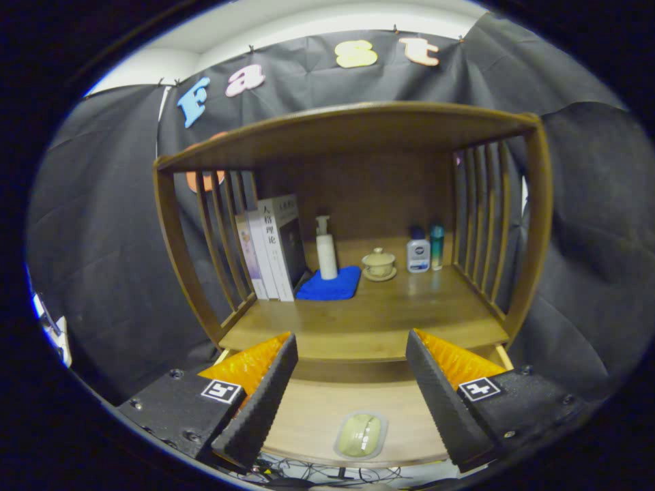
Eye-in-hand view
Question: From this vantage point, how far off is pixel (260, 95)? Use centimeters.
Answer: around 73.9cm

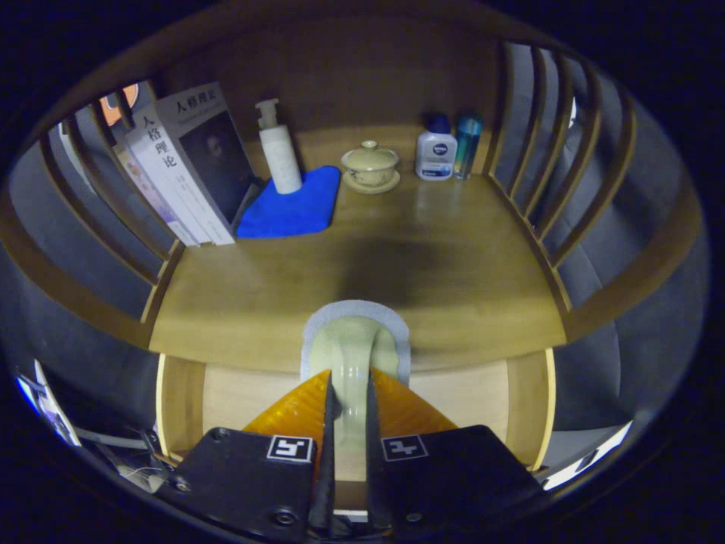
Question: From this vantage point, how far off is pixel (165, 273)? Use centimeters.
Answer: around 27.2cm

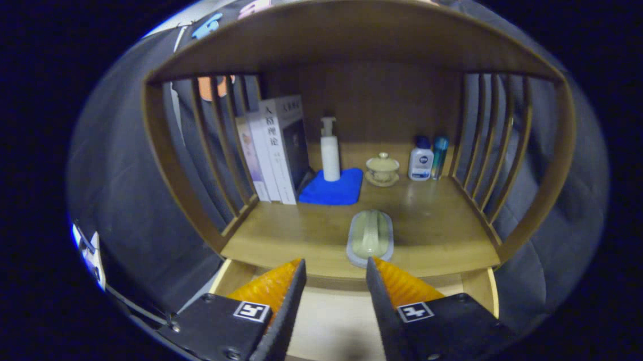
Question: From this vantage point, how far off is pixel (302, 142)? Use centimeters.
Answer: around 46.4cm

